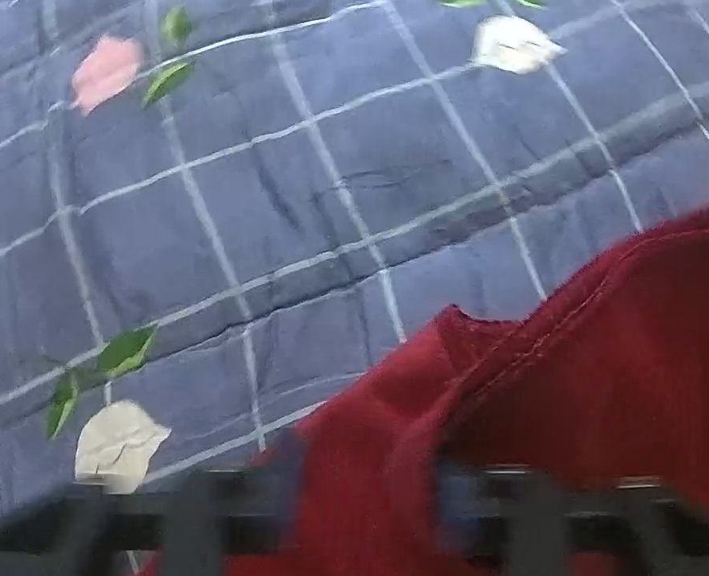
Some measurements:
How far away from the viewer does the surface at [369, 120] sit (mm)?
About 287 millimetres

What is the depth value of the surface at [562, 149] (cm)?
About 28.2 centimetres

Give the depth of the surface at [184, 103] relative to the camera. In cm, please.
About 28.9 centimetres

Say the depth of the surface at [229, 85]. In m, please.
About 0.293 metres

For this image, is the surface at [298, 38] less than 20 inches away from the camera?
Yes

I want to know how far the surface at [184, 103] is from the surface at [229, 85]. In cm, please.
About 2.5 centimetres

